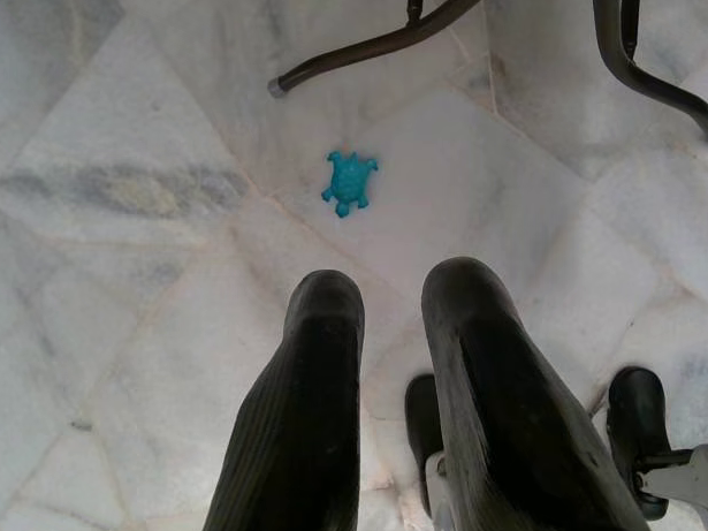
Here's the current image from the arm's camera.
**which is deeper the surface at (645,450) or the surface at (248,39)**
The surface at (248,39), it's more distant.

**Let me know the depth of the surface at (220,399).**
25.7 inches.

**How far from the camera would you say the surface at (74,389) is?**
26.3 inches, roughly.

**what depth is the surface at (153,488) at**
Looks like 25.6 inches.

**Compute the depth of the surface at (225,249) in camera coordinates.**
Maybe 26.2 inches.

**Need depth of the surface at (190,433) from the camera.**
Roughly 25.7 inches from the viewpoint.

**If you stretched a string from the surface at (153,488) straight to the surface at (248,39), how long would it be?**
I'd say 25.6 inches.

